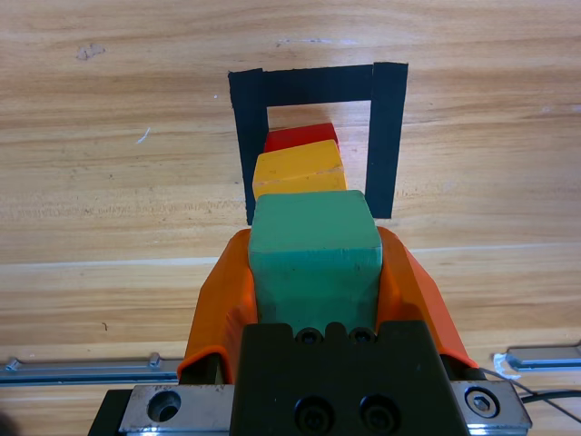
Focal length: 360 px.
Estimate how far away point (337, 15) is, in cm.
18.9
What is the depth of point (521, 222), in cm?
25.4
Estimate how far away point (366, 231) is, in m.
0.116
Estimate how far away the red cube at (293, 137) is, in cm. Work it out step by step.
Actual size ≈ 4.1 cm
Endpoints: (266, 140), (335, 134)
Size in the image = √((335 − 266)² + (140 − 134)²) = 69 px
Distance = focal length × actual size / size in the image = 360 × 4.1 / 69 = 21.4 cm
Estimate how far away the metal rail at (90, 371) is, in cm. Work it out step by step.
Actual size ≈ 2.2 cm
Endpoints: (90, 360), (91, 384)
Size in the image = √((91 − 90)² + (384 − 360)²) = 24 px
Distance = focal length × actual size / size in the image = 360 × 2.2 / 24 = 33.0 cm
